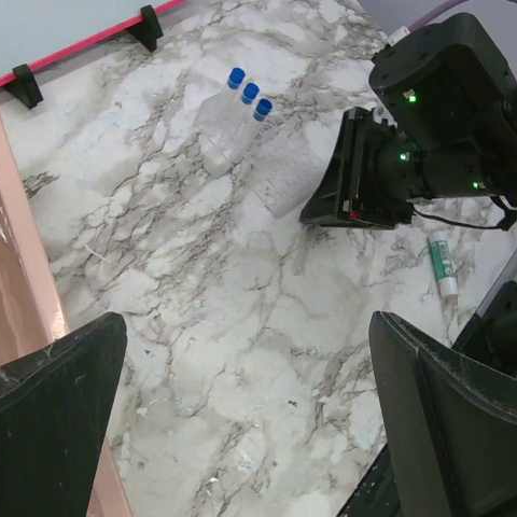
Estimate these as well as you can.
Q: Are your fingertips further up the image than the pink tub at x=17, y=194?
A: No.
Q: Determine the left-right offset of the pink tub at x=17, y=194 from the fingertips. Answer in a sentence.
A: That's 12.1 cm to the left.
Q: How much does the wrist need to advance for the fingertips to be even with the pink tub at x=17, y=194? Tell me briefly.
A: The pink tub at x=17, y=194: 9.7 cm.
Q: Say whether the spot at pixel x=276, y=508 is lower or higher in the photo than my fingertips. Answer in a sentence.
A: The spot at pixel x=276, y=508 is lower in the photo.
